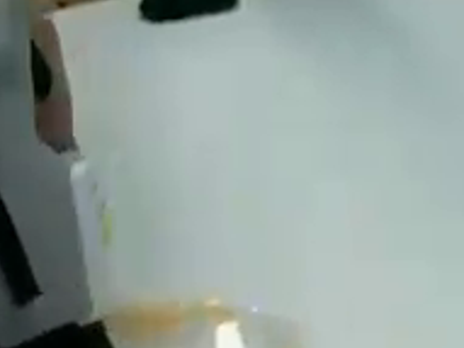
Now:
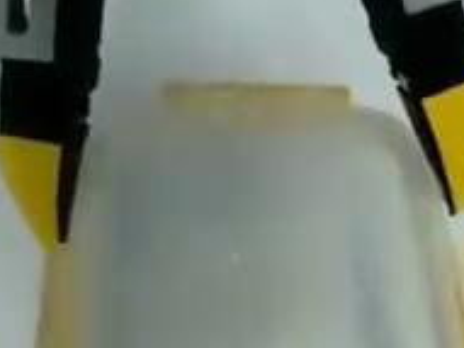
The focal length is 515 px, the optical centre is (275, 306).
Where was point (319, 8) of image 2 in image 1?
[213, 150]
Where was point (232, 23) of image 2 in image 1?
[128, 188]
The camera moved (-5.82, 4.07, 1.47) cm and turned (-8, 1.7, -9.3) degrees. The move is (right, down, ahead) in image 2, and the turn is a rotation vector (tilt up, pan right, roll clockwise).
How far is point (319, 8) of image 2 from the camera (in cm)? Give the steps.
In image 1: (213, 150)
Lens distortion: too large to triangulate
Depth: about 29.4 cm
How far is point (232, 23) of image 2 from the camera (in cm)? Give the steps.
In image 1: (128, 188)
Lens distortion: too large to triangulate
Depth: about 27.8 cm
